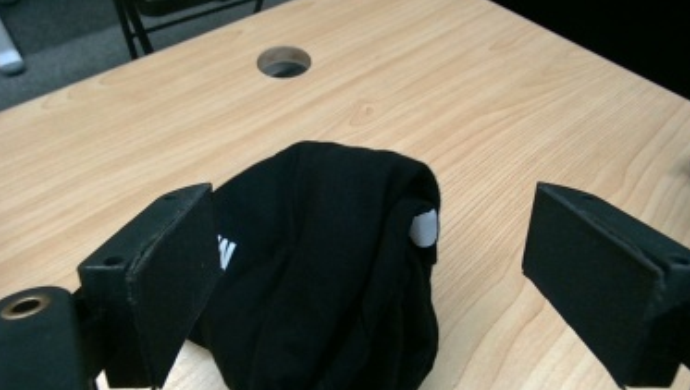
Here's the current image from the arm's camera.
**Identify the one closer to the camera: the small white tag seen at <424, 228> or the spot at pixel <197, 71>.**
small white tag seen at <424, 228>

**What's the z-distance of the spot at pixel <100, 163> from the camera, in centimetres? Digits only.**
29

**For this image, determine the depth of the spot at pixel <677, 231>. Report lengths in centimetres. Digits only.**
27

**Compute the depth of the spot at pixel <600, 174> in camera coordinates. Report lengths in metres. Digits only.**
0.30

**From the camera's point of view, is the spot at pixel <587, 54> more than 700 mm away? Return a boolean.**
false

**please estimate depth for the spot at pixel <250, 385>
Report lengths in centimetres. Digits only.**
14

